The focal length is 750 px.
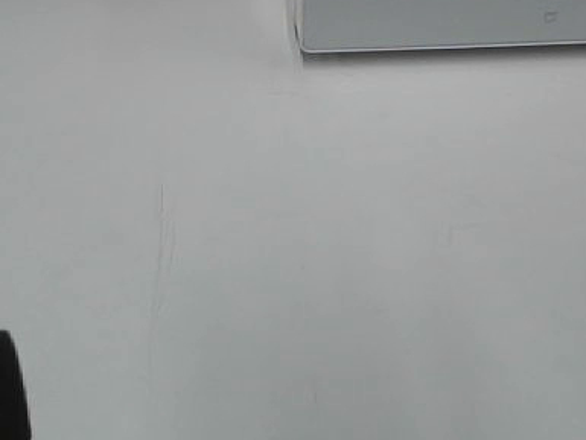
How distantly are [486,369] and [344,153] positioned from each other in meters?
0.165

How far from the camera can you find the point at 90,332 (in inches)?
15.76

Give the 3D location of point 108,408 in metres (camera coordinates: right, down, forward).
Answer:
(-0.089, 0.091, 0.374)

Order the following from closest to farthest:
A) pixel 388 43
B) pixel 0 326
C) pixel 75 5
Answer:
pixel 0 326 < pixel 388 43 < pixel 75 5

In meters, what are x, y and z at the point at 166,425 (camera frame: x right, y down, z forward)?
(-0.060, 0.098, 0.369)

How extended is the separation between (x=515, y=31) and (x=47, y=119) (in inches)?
12.72

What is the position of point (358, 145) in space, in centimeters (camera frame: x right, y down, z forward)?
(4.2, -4.8, 48.3)

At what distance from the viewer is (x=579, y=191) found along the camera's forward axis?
0.457m

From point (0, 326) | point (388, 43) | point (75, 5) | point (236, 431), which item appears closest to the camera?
point (236, 431)

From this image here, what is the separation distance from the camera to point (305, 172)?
46.8cm

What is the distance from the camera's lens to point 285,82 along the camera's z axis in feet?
1.704

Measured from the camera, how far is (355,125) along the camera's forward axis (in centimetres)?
49.3

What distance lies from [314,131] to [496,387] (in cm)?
20.1

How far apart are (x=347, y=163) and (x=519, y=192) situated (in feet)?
0.353

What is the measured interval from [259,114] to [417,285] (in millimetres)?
164

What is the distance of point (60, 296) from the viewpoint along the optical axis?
414 millimetres

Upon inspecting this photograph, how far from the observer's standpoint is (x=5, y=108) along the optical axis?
0.504m

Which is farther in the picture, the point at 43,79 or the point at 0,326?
the point at 43,79

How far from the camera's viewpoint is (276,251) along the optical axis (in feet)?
1.414

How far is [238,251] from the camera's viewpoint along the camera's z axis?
16.98 inches

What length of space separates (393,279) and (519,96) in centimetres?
17.9

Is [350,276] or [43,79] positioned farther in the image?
[43,79]

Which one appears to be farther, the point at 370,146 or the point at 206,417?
the point at 370,146
